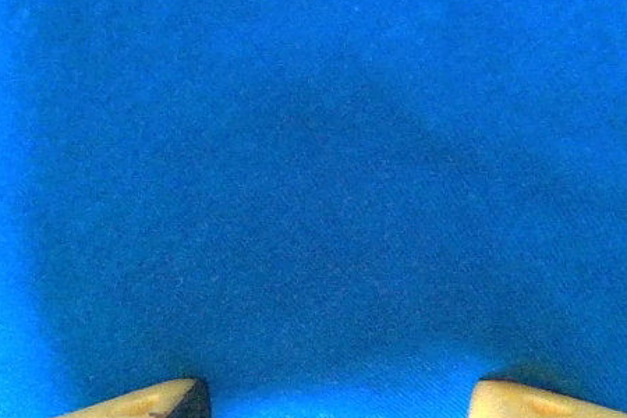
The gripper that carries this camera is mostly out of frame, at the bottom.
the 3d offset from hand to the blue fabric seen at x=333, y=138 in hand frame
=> Left: 0 inches, up: 2 inches, forward: 0 inches.
